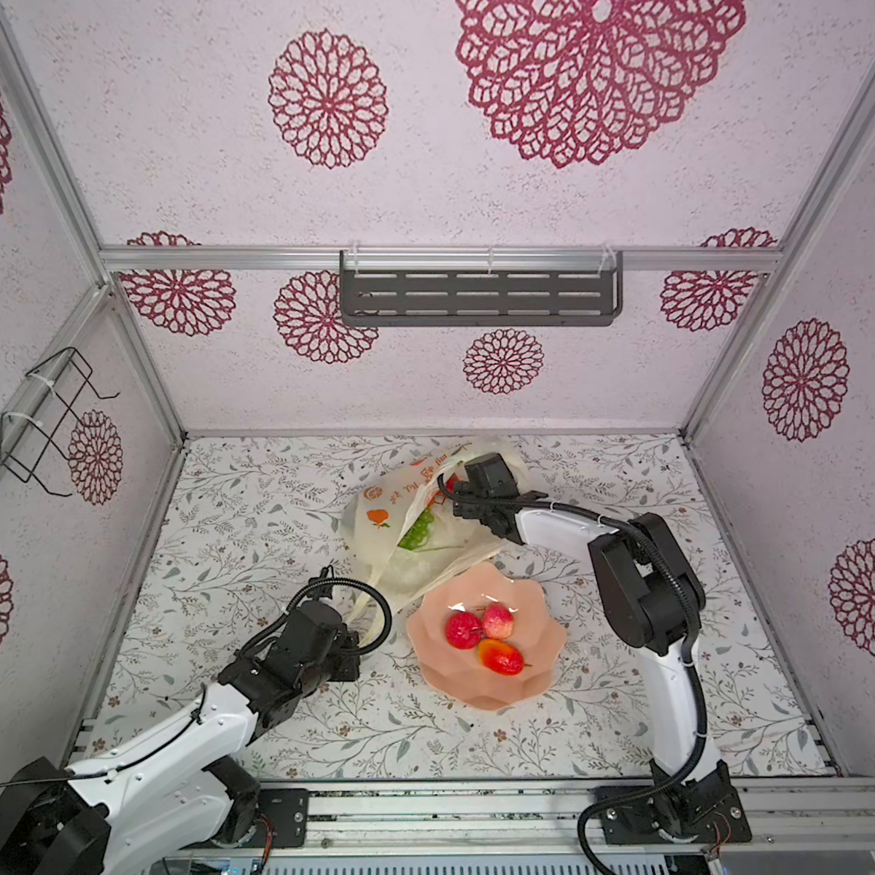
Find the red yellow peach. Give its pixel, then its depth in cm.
(499, 621), 88.5 cm
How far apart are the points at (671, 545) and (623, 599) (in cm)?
8.8
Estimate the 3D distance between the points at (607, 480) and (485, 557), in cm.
42.3
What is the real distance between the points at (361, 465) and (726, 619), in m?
0.756
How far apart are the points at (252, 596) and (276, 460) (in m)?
0.327
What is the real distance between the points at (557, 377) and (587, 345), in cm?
9.5
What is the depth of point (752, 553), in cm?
109.7
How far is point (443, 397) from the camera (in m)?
1.221
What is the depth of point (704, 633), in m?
0.939
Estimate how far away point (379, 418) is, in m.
1.259
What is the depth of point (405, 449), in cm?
121.0
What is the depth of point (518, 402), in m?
1.238
